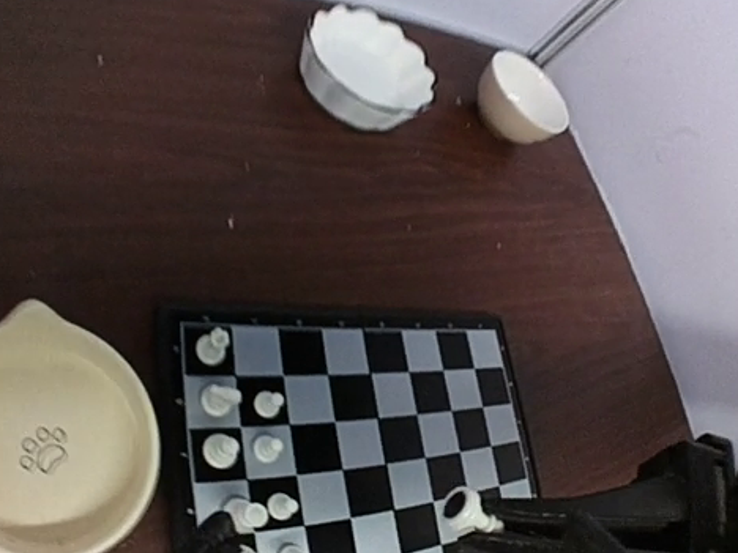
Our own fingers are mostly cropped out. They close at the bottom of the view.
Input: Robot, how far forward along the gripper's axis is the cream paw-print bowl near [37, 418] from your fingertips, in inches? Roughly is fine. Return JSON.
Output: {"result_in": 5}
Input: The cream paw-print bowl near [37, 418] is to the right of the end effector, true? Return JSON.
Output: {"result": false}
